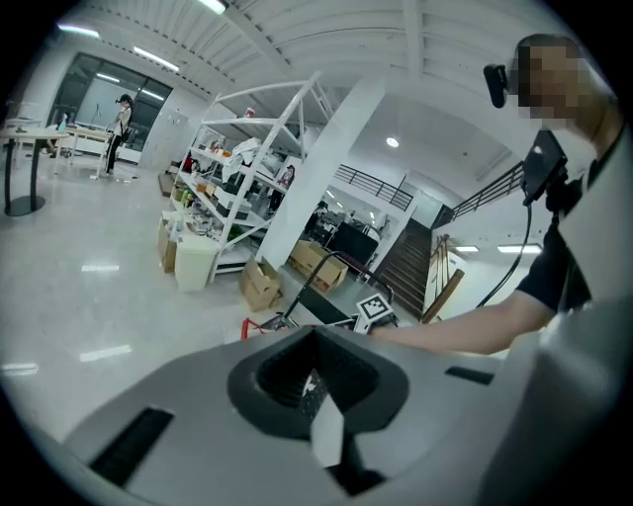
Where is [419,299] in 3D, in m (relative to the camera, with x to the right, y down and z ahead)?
(2.359, 1.081, 2.837)

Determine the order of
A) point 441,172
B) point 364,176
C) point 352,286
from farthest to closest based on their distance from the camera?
point 364,176
point 441,172
point 352,286

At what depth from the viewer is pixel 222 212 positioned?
1.073 metres

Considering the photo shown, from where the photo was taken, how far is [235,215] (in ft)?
3.787

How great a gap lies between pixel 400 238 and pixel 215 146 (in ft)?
11.049

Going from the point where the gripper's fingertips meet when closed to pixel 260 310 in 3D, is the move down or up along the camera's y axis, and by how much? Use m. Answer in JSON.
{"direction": "down", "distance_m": 0.487}

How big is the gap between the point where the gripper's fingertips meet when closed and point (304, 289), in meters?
0.926

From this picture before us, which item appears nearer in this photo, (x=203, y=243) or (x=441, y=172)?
(x=203, y=243)

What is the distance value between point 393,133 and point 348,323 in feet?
24.605

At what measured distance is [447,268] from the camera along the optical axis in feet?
9.236

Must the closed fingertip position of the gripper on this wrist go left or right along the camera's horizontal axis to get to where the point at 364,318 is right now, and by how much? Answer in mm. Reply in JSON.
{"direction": "right", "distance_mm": 103}

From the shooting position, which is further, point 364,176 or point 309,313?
point 364,176

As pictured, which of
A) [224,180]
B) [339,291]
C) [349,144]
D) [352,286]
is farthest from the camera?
[352,286]

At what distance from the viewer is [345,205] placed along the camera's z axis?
26.513 ft

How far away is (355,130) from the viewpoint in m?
1.241

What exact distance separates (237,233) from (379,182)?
7.357 meters

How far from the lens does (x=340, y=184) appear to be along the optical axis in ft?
23.462

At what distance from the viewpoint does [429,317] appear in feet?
7.777

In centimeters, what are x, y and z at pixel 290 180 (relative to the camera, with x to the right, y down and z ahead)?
(-24.0, -72.7, 142.6)

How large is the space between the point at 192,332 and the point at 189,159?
5.738m

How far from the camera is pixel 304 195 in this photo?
1.322 metres

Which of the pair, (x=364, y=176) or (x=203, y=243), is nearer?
(x=203, y=243)

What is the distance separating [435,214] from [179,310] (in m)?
9.474

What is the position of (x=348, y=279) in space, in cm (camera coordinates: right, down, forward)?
(60.2, 48.0, 252.6)

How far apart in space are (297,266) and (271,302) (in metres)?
0.541

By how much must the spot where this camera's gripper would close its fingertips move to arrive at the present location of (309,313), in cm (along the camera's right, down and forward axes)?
(-5.6, 57.4, 132.5)

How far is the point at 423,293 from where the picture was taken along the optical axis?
3006 mm
